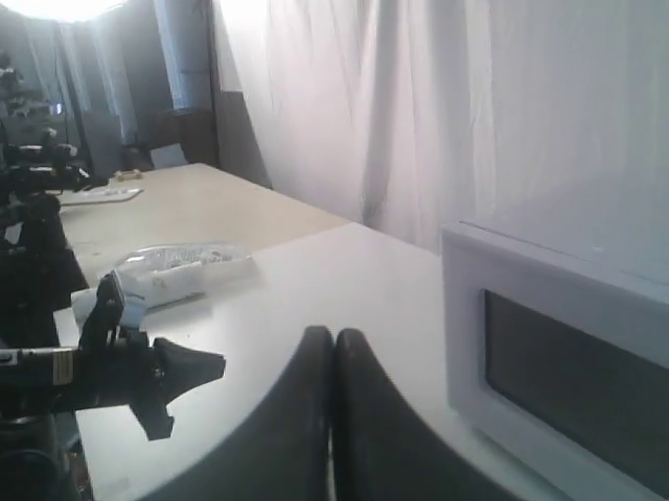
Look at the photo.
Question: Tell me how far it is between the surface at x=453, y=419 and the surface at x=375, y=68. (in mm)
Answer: 906 mm

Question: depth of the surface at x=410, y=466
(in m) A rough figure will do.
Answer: 0.07 m

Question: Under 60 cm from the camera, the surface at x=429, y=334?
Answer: no

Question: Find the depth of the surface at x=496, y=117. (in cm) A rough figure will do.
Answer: 102 cm

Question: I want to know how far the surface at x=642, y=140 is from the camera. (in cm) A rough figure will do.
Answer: 80 cm

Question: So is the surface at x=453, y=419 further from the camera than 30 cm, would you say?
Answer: yes

